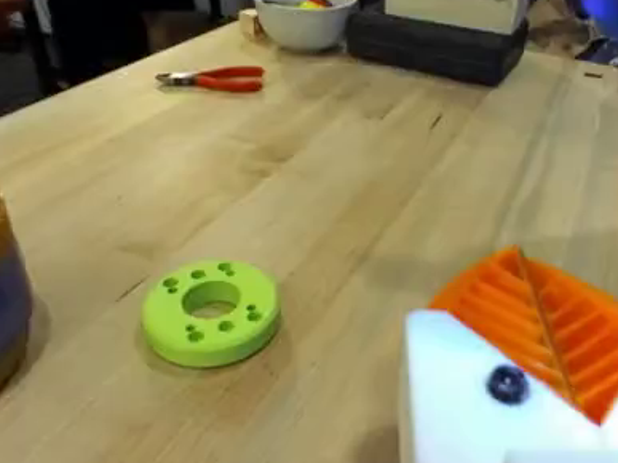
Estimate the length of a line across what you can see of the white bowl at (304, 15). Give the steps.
Actual size ≈ 12.4 cm
Opposite edges: (259, 17), (347, 17)
Size in the image = 347 - 259 = 88 px
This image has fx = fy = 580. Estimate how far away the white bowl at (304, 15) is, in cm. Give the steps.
Distance from the camera = focal length × actual size / size in the image = 580 × 12.4 / 88 = 81.7 cm
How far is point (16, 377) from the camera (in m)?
0.351
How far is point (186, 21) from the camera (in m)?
2.378
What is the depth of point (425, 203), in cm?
53.8
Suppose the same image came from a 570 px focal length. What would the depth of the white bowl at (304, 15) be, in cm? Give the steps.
Distance from the camera = focal length × actual size / size in the image = 570 × 12.4 / 88 = 80.3 cm
